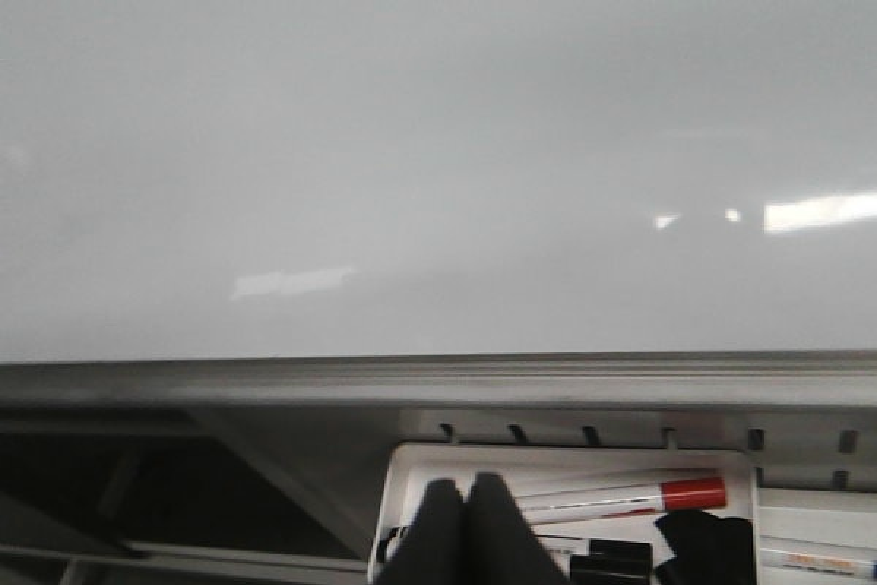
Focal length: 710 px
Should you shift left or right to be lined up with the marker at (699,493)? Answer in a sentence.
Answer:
To line up with the marker at (699,493), the gripper must shift right.
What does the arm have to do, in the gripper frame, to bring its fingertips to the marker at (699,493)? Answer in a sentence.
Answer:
Using the gripper's own axes, the move from the fingertips to the marker at (699,493) is 116 millimeters right, 129 millimeters down and 209 millimeters forward.
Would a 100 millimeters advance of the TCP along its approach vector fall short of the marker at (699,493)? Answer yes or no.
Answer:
Yes
